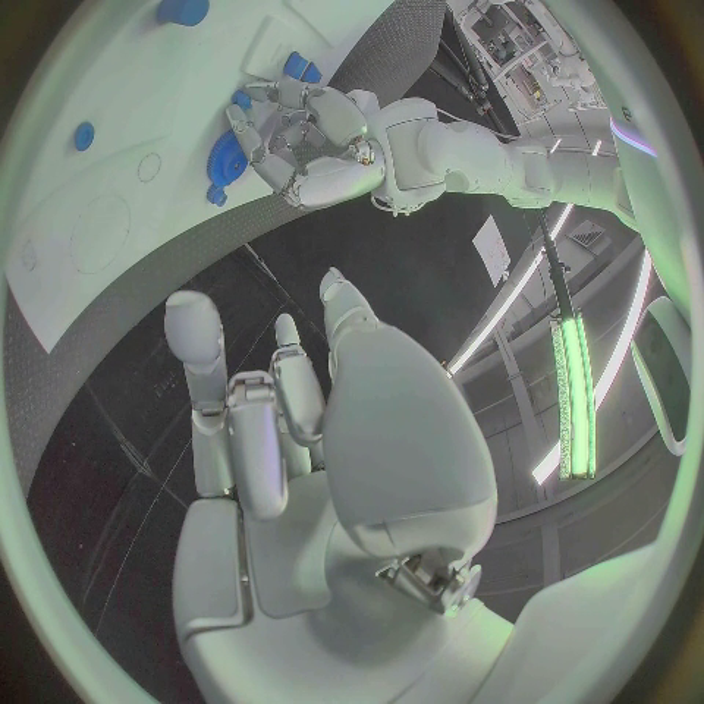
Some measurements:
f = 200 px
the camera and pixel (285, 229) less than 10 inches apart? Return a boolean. False
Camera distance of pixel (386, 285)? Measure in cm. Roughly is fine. Pixel (386, 285) sits about 96 centimetres away.
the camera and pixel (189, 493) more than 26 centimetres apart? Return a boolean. True
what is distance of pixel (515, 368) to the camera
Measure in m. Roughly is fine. Roughly 1.73 metres from the viewpoint.
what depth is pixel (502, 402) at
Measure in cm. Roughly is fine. About 196 centimetres from the camera.
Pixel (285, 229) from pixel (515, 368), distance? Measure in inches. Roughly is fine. About 96 inches.
